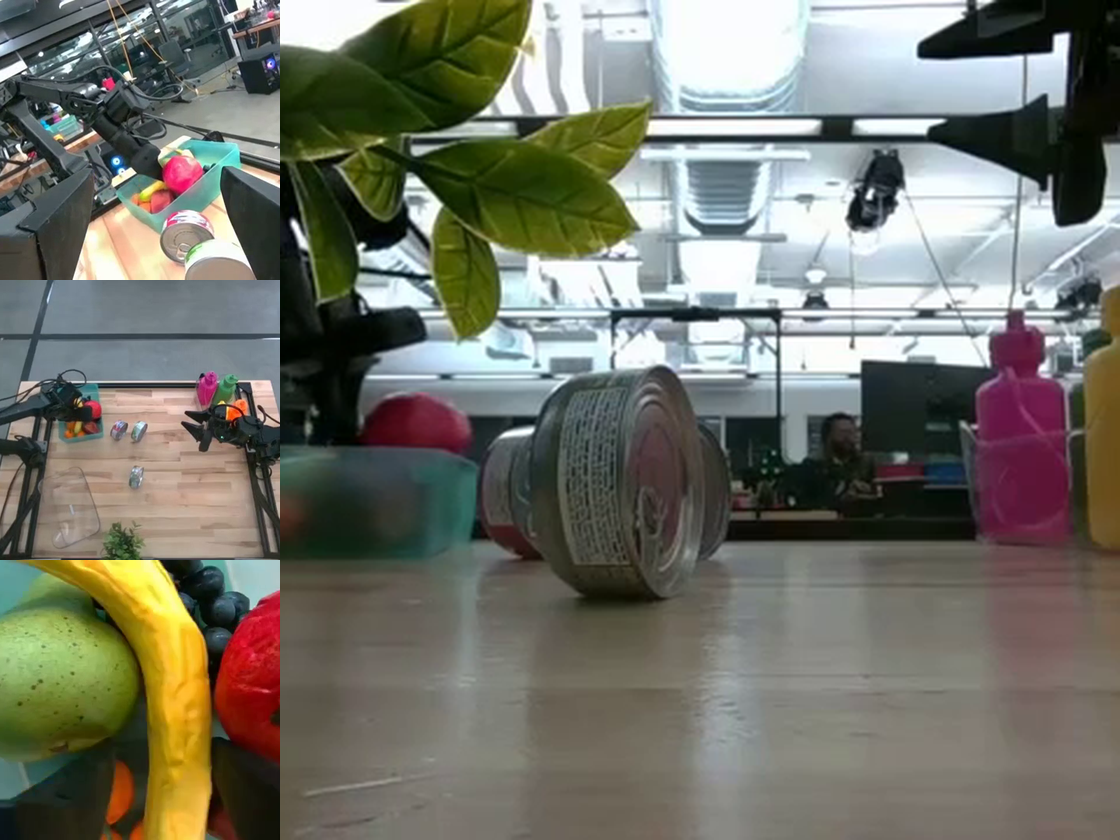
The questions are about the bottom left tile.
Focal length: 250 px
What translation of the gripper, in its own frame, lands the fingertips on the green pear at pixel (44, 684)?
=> 4.3 cm left; 3.2 cm up; 1.7 cm back
